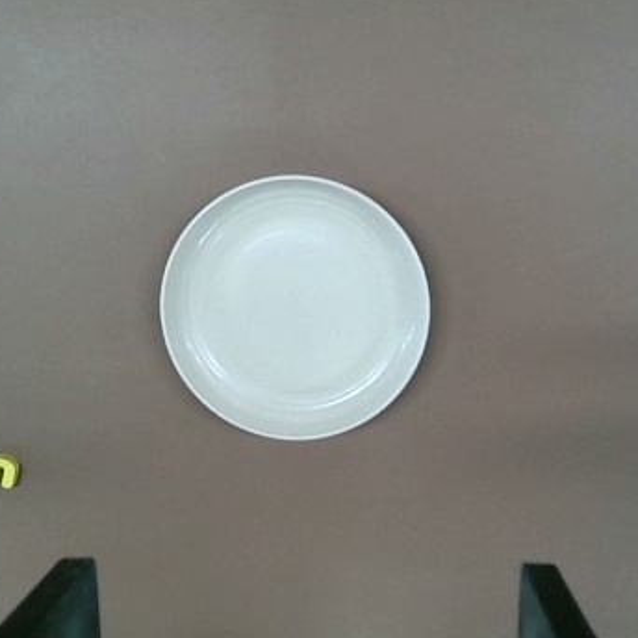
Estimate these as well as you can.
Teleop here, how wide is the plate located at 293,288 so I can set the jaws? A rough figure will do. about 20 centimetres
